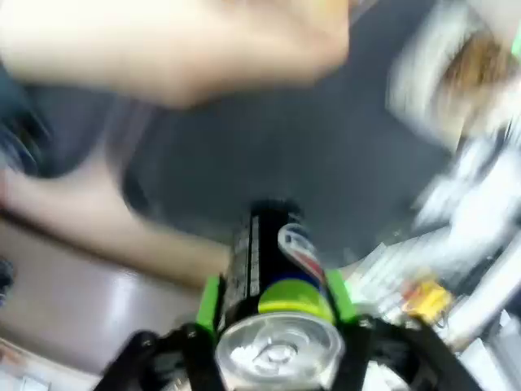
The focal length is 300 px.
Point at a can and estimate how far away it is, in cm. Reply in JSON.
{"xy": [279, 337], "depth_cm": 10.0}
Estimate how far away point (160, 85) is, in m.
0.19
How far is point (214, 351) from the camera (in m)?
0.09
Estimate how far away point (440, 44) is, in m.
0.16
